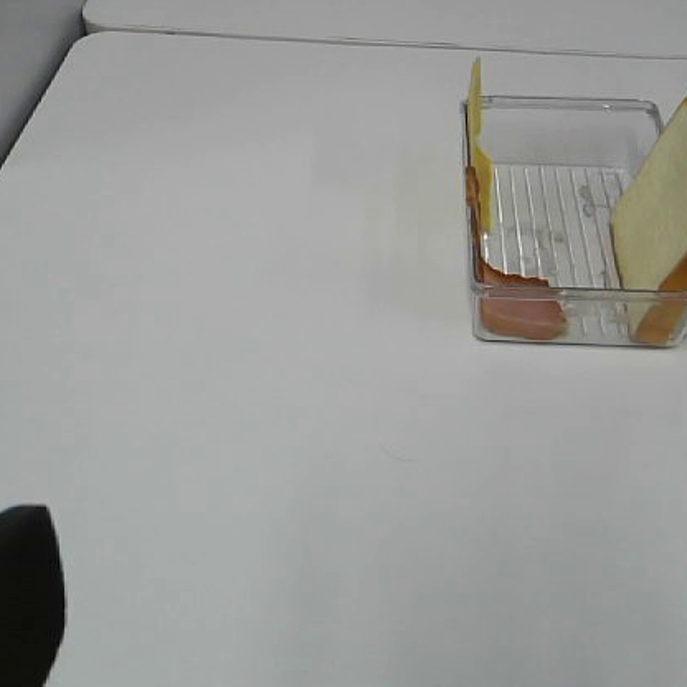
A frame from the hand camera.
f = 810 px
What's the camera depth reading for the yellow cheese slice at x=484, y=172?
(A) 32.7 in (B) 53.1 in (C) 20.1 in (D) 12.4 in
C
